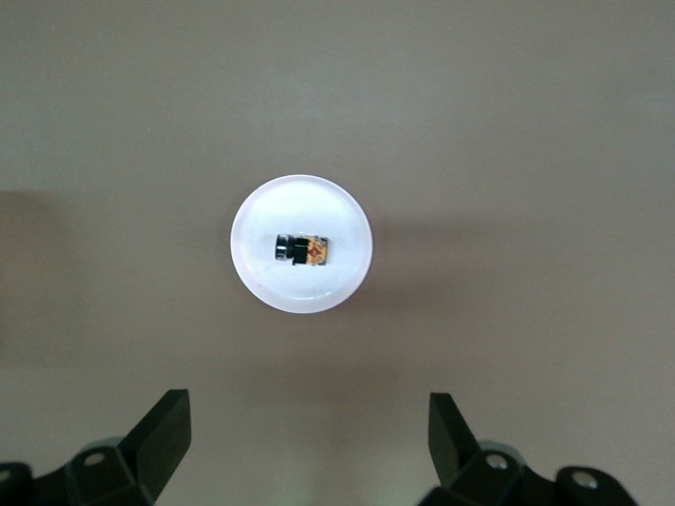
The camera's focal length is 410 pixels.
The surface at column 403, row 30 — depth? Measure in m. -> 0.498 m.
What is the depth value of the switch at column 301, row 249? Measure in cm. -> 52.3 cm, roughly.
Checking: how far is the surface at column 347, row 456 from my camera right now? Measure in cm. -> Around 61.2 cm.
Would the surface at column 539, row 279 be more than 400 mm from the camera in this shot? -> yes
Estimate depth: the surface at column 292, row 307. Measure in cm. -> Estimated at 55.9 cm.
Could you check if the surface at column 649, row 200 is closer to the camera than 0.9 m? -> yes
